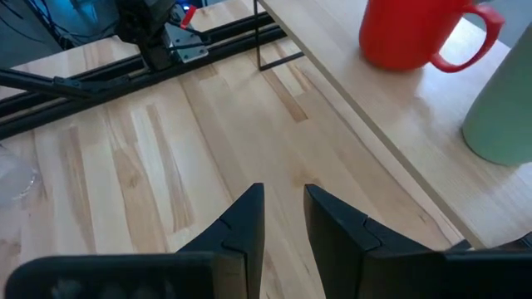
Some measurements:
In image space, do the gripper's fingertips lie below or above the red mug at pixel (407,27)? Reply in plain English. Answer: In the image, the gripper's fingertips are below the red mug at pixel (407,27).
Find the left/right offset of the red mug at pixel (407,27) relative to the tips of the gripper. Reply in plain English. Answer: The off-center distance of the red mug at pixel (407,27) from the gripper centerline is 12 cm to the right.
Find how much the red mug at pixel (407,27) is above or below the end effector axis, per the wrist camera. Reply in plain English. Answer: In gripper coordinates, the vertical delta from the gripper's pointing axis to the red mug at pixel (407,27) is 7 cm up.
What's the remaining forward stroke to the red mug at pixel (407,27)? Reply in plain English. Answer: Projected onto the approach axis, the distance from the fingertips to the red mug at pixel (407,27) comes to 17 cm.
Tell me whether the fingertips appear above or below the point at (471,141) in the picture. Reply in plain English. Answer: In the picture, the fingertips are below the point at (471,141).
